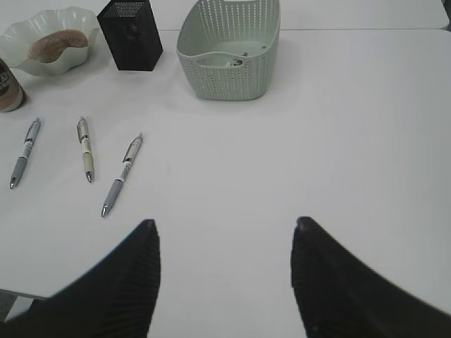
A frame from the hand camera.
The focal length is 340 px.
Query: Relative to my gripper, is the silver pen @ column 132, row 151 on the left or the right?
Result: left
Query: After a 60 cm push forward along its pointing axis, is the end effector still shy of the silver pen @ column 132, row 151?
Result: no
